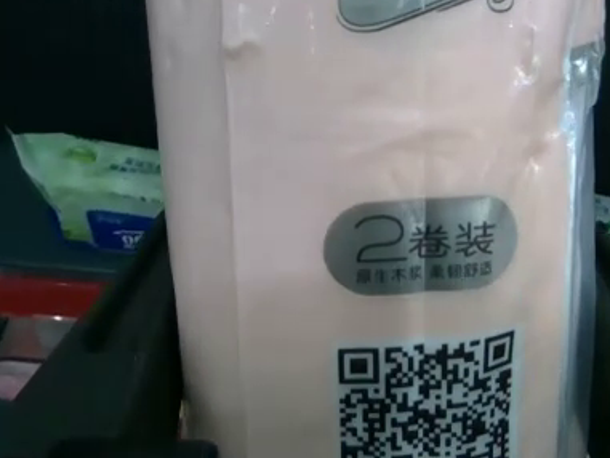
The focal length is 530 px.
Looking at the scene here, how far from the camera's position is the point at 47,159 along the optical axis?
1.240 ft

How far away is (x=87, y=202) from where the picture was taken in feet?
1.264

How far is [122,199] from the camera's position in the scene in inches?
14.98

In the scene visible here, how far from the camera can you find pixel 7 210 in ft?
1.547

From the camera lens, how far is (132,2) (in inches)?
22.56

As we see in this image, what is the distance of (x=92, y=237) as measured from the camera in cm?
42.1
